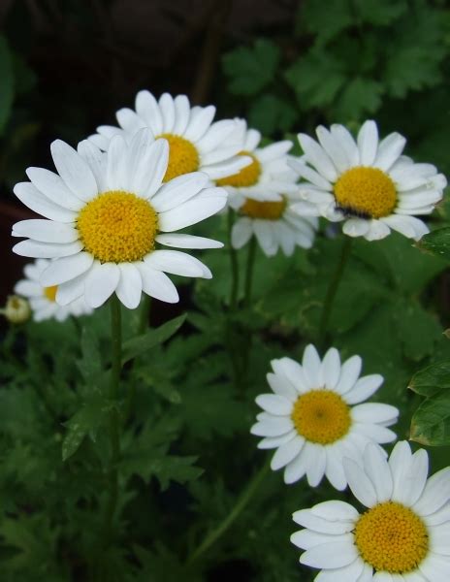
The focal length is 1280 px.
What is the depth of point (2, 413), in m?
0.323
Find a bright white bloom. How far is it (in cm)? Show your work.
Location: (113, 220)
Edge pixels: (15, 224), (224, 205)
Span in the image = sqrt((224 - 15)^2 + (224 - 205)^2) = 210 px
Actual span: about 3.9 cm
Depth = focal length * actual span / span in the image = 1280 * 3.9 / 210 = 23.8 cm
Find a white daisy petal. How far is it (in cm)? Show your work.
Location: (193, 210)
Edge pixels: (159, 227), (225, 194)
Span in the image = sqrt((225 - 159)^2 + (227 - 194)^2) = 74 px
Actual span: about 1.4 cm
Depth = focal length * actual span / span in the image = 1280 * 1.4 / 74 = 24.2 cm
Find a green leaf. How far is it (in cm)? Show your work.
Location: (150, 339)
Edge pixels: (122, 356), (185, 318)
Span in the image = sqrt((185 - 122)^2 + (356 - 318)^2) = 74 px
Actual span: about 1.4 cm
Depth = focal length * actual span / span in the image = 1280 * 1.4 / 74 = 24.2 cm
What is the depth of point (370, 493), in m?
0.234
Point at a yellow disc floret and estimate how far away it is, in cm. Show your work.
Location: (117, 227)
Edge pixels: (77, 224), (157, 229)
Span in the image = sqrt((157 - 77)^2 + (229 - 224)^2) = 80 px
Actual span: about 1.5 cm
Depth = focal length * actual span / span in the image = 1280 * 1.5 / 80 = 24.0 cm
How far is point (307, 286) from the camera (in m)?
0.323
